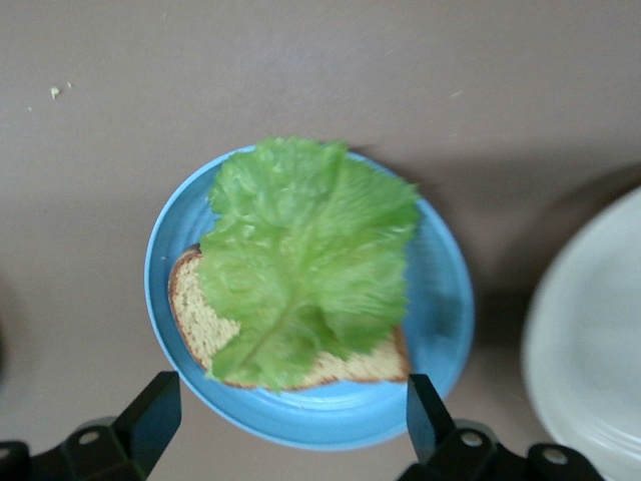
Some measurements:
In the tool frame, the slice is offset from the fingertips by 2.3 inches left, 0.2 inches up and 2.6 inches forward.
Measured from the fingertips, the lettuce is 2.5 inches away.
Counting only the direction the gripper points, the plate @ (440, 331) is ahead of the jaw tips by 2.0 inches.
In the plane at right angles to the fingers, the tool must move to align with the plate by 3.0 inches right and 0.2 inches up.
